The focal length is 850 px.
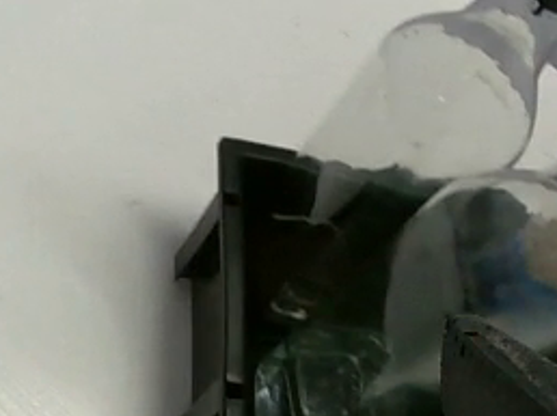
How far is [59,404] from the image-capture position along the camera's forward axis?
38.3 cm

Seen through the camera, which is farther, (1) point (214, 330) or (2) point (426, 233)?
(1) point (214, 330)

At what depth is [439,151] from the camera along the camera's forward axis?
304 millimetres

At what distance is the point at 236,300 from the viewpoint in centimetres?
36.0

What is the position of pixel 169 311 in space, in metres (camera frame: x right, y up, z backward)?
(-0.056, -0.053, -0.429)

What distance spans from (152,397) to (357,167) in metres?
0.16

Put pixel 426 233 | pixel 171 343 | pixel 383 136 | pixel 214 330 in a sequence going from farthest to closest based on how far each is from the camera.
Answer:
pixel 171 343, pixel 214 330, pixel 383 136, pixel 426 233

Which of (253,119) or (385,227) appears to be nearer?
(385,227)

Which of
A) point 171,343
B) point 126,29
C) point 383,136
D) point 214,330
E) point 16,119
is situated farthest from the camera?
point 126,29

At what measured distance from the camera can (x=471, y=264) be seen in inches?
10.81

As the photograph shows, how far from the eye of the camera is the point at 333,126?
0.35 metres

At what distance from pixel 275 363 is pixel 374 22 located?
0.29m

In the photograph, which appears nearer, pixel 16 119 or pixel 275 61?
pixel 16 119

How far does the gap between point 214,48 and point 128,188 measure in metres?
0.12

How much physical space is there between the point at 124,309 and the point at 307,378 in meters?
0.10

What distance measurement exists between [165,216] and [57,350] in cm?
9.8

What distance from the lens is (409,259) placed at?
0.31 meters

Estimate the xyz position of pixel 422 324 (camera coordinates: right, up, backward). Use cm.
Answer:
(5.0, -4.1, -29.8)

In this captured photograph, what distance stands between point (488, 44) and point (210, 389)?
0.579ft

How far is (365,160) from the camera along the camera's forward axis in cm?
32.7

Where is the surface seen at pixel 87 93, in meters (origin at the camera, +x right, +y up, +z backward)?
(-0.109, 0.065, -0.479)

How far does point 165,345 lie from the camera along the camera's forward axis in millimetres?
418

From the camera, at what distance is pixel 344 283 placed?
0.37m
